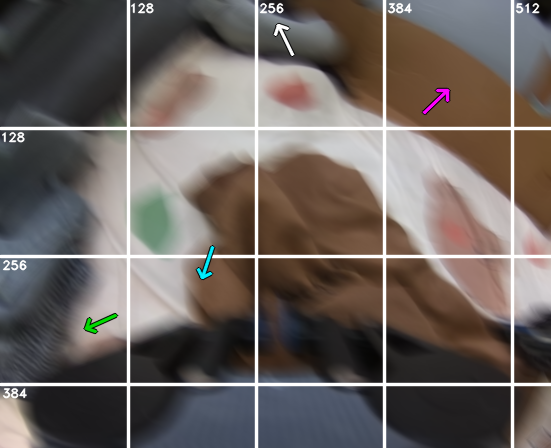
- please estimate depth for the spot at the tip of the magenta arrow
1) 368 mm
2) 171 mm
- 1)
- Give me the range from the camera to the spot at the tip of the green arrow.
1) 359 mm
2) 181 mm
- 2)
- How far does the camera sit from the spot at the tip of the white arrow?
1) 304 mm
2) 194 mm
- 1)
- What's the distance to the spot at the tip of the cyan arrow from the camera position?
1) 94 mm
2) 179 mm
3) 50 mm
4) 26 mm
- 2)
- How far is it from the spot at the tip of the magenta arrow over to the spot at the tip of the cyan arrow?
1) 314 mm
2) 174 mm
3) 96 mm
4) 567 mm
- 4)
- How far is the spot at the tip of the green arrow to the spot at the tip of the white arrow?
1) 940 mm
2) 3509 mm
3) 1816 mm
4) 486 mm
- 4)
